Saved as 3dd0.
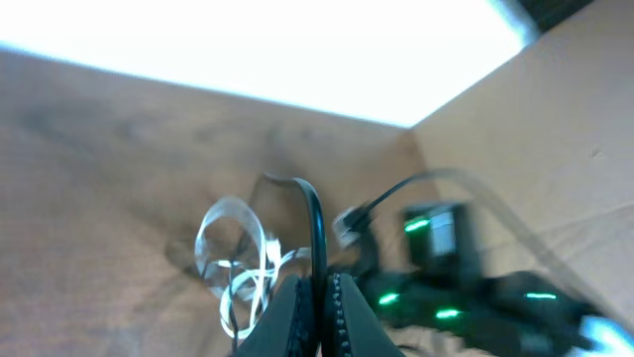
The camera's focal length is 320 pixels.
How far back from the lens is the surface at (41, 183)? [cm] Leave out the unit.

34.5

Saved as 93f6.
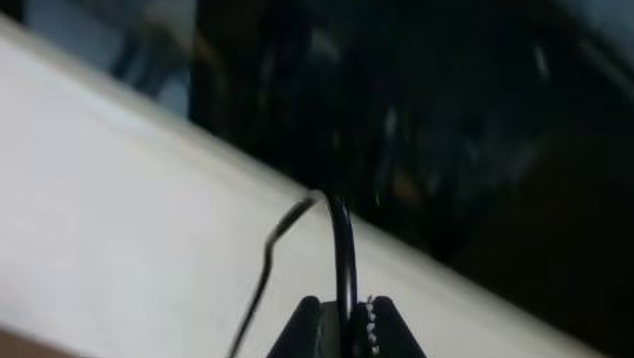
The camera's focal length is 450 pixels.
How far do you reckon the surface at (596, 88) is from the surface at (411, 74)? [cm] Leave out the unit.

32.8

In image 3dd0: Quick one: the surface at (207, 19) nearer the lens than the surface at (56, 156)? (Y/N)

N

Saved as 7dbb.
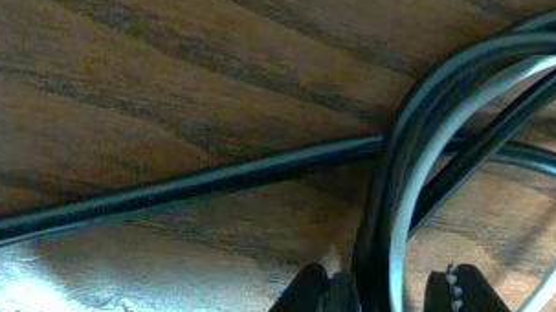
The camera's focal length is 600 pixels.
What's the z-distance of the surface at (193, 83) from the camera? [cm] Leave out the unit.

9.2

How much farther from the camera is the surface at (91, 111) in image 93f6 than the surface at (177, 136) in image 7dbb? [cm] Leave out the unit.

46.2

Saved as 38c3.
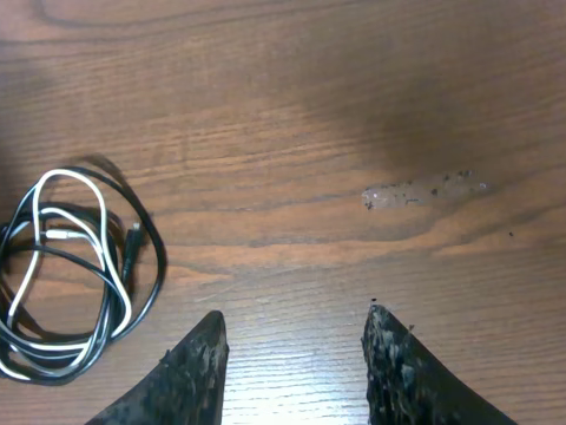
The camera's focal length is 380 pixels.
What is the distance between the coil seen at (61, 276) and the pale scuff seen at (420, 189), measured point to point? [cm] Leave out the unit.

27.4

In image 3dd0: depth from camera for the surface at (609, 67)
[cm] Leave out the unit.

65.4

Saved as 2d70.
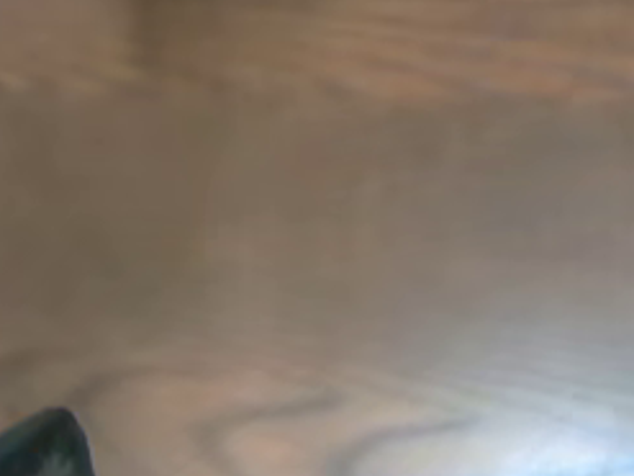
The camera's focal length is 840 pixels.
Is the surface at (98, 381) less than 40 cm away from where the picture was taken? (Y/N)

N

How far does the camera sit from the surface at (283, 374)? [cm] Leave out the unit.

52.8

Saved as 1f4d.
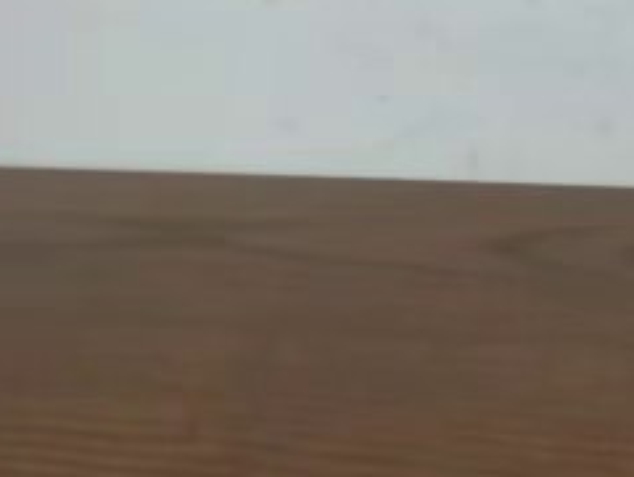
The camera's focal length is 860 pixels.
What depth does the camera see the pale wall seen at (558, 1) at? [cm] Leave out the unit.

54.8

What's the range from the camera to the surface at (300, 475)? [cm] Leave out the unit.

35.6

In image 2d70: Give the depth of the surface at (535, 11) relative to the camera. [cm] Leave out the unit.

44.4

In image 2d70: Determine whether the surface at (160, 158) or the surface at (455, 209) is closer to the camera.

surface at (455, 209)

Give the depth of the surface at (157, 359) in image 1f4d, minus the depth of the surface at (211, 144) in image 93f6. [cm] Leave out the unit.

-14.6

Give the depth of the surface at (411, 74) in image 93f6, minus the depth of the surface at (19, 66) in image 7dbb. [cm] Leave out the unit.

63.3

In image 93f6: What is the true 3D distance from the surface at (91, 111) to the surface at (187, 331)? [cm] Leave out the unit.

34.5

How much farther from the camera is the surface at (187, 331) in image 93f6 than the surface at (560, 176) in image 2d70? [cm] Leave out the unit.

25.5

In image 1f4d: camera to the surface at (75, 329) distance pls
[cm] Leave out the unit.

48.0

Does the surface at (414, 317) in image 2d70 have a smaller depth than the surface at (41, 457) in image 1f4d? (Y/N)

N

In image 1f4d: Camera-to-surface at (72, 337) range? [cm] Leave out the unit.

47.5

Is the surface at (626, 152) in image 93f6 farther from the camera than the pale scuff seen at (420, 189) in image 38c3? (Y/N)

Y

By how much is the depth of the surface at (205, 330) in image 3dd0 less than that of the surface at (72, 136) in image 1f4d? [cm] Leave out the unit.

29.6

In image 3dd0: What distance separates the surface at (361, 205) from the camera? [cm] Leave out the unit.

68.6

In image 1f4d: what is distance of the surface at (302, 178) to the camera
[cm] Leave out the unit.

64.1

